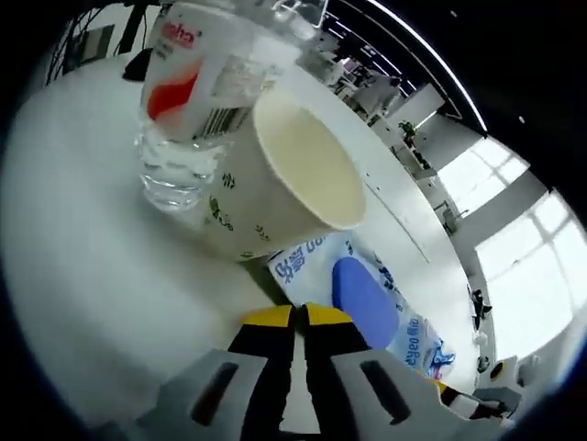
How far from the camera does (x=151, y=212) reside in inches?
3.77

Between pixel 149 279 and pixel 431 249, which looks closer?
pixel 149 279

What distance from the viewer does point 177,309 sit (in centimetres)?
8.1

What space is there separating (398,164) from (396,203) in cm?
42.2

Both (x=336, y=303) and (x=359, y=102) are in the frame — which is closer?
(x=336, y=303)

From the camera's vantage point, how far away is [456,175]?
3.048 m

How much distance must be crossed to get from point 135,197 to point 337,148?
12.9cm

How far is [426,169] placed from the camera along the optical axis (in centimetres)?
260.4

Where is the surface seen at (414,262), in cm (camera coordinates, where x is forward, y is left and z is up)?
(31.3, -21.7, -8.3)

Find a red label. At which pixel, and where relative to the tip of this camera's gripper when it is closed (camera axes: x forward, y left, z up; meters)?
[171, 97], offset (-0.080, 0.040, 0.090)

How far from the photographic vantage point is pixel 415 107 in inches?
160.26

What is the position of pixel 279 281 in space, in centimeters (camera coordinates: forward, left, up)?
(11.9, 1.3, -4.0)

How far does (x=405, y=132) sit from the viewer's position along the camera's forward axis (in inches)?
109.11

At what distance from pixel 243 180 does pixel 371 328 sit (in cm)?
16.0

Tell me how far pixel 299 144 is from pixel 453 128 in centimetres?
633.8

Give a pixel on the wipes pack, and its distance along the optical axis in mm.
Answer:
[368,294], 164 mm

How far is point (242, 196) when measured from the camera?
69 millimetres

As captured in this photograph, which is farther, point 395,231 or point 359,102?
point 359,102

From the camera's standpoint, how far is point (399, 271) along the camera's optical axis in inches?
10.03
